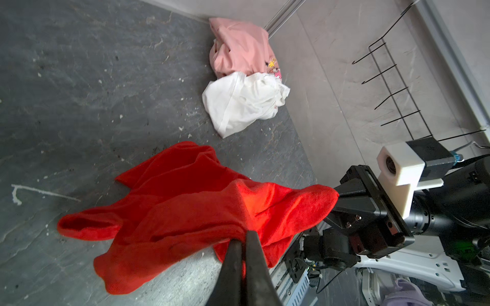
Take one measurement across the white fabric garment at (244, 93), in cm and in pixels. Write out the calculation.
True size ≈ 13.4 cm
Opposite edges: (236, 72), (255, 119)
Size in pixels = √((255 − 236)² + (119 − 72)²) = 51 px
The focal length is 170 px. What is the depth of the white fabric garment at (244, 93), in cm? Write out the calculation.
Distance from the camera = focal length × true size / size in pixels = 170 × 13.4 / 51 = 44.7 cm
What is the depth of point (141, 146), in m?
0.326
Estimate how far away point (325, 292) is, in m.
0.528
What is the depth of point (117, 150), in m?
0.298
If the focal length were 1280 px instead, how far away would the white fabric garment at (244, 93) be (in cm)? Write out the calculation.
Distance from the camera = focal length × true size / size in pixels = 1280 × 13.4 / 51 = 336.3 cm
